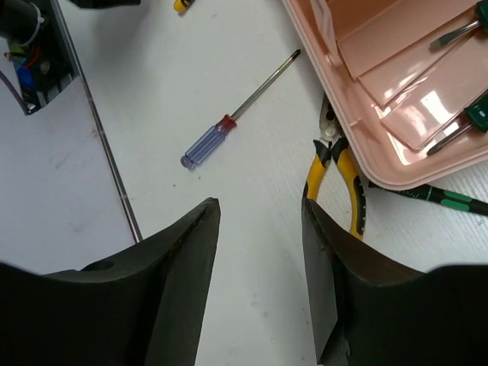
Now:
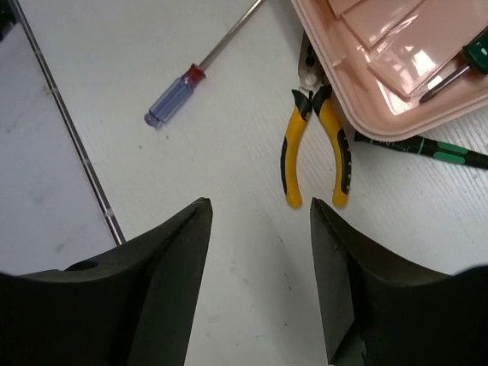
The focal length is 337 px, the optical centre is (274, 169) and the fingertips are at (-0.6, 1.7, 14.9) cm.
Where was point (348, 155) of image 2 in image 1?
[363, 200]
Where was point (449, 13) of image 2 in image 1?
[451, 79]
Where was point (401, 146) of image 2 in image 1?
[411, 193]
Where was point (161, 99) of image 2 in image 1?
[196, 144]
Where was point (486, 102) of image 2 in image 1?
[487, 157]
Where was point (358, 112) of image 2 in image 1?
[370, 162]
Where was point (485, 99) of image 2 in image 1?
[486, 154]
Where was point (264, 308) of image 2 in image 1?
[281, 341]
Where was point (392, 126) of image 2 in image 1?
[402, 175]
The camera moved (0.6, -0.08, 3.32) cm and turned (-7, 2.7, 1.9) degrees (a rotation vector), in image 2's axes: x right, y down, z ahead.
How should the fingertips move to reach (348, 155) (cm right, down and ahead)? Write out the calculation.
Match in image 1: (363, 200)
Lens distortion: small
With the camera's turn undone = (363, 200) rotated by (7, -2.7, -1.9) degrees = (346, 156)
Shift in x = 346 - 348 = -2 px, too small to triangulate
Estimated depth ≈ 26.3 cm
Right of the camera = (x - centre x) × depth / focal length = (348 - 274) × 26.3 / 337 = 5.8 cm
Down from the camera = (y - centre y) × depth / focal length = (155 - 169) × 26.3 / 337 = -1.1 cm
From the fingertips = (right, down, depth) - fingertips = (5.8, -1.1, 26.3) - (-0.6, 1.7, 14.9) = (6.4, -2.8, 11.4) cm
Between the fingers? no
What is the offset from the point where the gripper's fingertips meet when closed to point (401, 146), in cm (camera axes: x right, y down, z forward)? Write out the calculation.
Match in image 1: (411, 193)
Lens distortion: small
With the camera's turn undone = (411, 193) rotated by (7, -2.7, -1.9) degrees = (393, 147)
Shift in x = 393 - 401 = -8 px, too small to triangulate
Estimated depth ≈ 24.9 cm
Right of the camera = (x - centre x) × depth / focal length = (401 - 274) × 24.9 / 337 = 9.4 cm
Down from the camera = (y - centre y) × depth / focal length = (146 - 169) × 24.9 / 337 = -1.7 cm
From the fingertips = (right, down, depth) - fingertips = (9.4, -1.7, 24.9) - (-0.6, 1.7, 14.9) = (10.0, -3.4, 10.0) cm
Between the fingers? no
